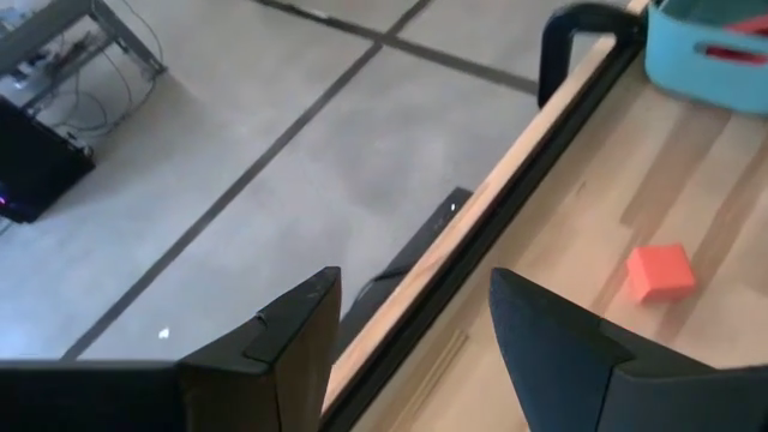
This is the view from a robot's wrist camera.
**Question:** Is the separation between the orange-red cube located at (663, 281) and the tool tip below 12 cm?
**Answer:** No.

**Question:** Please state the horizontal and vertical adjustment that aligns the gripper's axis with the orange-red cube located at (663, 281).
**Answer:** 17.7 cm to the right; 7.3 cm down.

